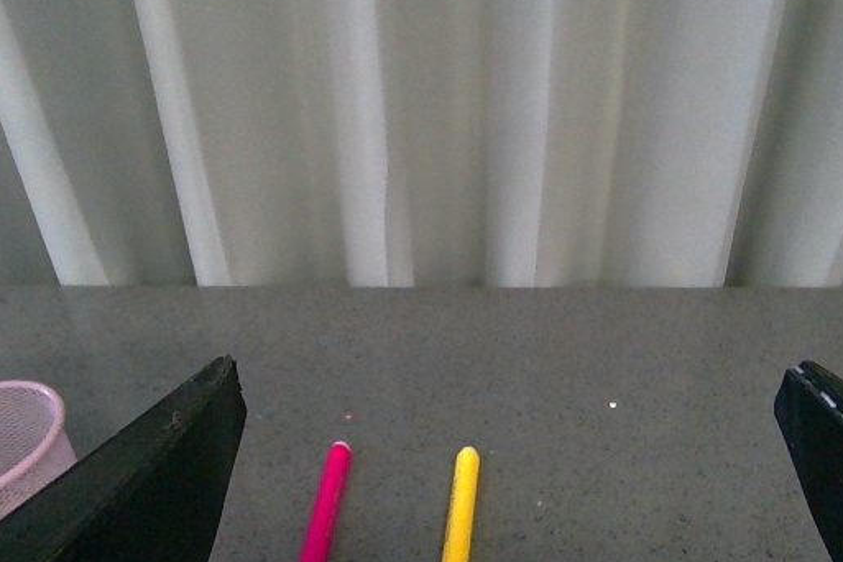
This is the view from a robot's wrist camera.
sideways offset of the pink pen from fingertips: left: 0.08 m
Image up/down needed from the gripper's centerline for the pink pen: down
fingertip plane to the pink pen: 0.21 m
